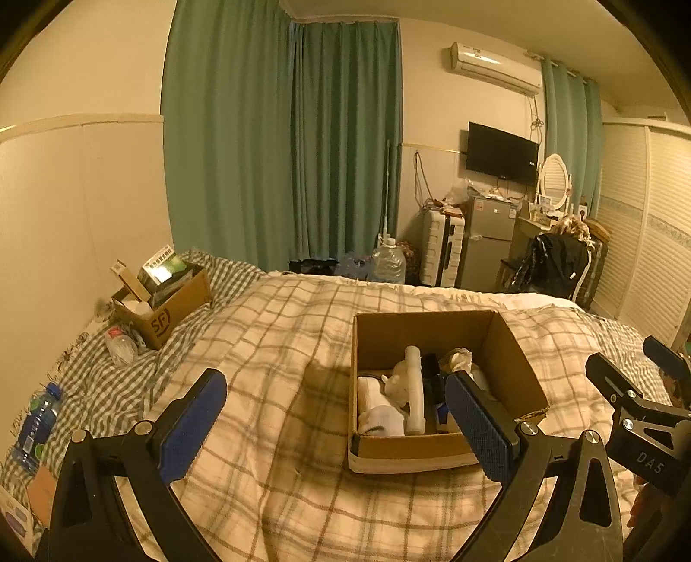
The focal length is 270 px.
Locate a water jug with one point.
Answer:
(389, 264)

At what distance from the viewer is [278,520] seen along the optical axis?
0.677 feet

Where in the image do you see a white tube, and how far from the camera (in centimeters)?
(413,389), 30.0 centimeters

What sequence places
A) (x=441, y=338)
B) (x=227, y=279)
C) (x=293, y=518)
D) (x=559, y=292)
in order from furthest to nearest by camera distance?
(x=559, y=292)
(x=227, y=279)
(x=441, y=338)
(x=293, y=518)

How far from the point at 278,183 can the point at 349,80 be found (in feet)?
3.914

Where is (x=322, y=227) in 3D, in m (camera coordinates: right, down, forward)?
(-0.121, -0.638, 2.434)

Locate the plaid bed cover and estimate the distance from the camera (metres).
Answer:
(281, 355), 0.396 metres

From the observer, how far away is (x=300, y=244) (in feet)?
8.082

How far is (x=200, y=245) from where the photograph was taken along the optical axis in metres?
1.046

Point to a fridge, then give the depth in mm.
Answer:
[488,238], 1797 mm

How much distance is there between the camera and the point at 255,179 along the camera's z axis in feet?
4.885

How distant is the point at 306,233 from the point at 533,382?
2.354 m

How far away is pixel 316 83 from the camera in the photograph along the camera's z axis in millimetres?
1817

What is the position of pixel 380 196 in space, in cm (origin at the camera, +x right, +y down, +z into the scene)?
(40.1, -89.0, 223.5)

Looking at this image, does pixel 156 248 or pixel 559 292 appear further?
pixel 559 292

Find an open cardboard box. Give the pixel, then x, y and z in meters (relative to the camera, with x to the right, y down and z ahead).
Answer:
(514, 359), at (0.237, 0.084, 0.287)

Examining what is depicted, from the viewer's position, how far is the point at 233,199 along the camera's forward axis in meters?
1.271

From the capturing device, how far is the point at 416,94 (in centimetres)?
172.5

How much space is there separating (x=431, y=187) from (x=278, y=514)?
2.377m

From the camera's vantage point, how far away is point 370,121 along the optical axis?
76.70 inches

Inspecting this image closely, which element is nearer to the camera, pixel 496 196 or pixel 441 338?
pixel 441 338

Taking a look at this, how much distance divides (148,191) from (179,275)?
0.393m
